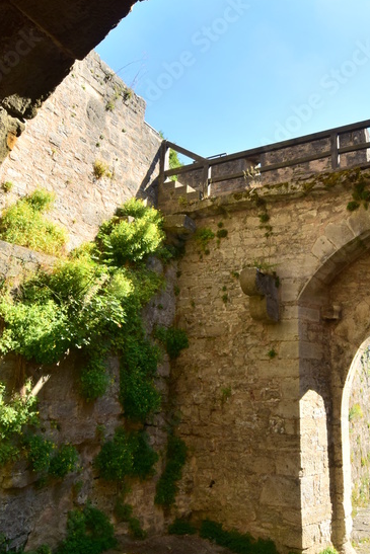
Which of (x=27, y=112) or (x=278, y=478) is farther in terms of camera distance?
(x=278, y=478)

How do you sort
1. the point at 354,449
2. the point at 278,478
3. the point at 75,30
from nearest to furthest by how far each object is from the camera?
1. the point at 75,30
2. the point at 278,478
3. the point at 354,449

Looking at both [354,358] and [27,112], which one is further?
[354,358]

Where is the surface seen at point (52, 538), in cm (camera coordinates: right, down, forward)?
(-143, 288, 585)

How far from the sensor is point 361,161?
752 cm

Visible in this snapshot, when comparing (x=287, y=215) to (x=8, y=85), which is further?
(x=287, y=215)

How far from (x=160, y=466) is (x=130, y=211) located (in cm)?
395

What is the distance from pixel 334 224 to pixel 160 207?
3350 mm

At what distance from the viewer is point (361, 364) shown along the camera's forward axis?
36.5 feet

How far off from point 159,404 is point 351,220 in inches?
150

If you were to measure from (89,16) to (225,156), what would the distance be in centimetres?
622

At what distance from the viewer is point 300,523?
6375 mm

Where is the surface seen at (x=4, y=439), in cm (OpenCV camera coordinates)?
(-181, 165, 545)

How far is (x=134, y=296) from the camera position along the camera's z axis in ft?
23.8

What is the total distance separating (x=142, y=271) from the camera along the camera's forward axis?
7.71m

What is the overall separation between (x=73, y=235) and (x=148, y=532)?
4.31 meters

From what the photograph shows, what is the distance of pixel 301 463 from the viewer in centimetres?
651

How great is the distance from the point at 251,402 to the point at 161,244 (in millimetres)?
2859

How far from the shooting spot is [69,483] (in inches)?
243

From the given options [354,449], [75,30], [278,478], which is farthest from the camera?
[354,449]

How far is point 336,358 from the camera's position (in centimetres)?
732

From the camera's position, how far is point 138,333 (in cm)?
742

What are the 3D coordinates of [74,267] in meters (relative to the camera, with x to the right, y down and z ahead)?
(-1.27, -0.11, 6.10)
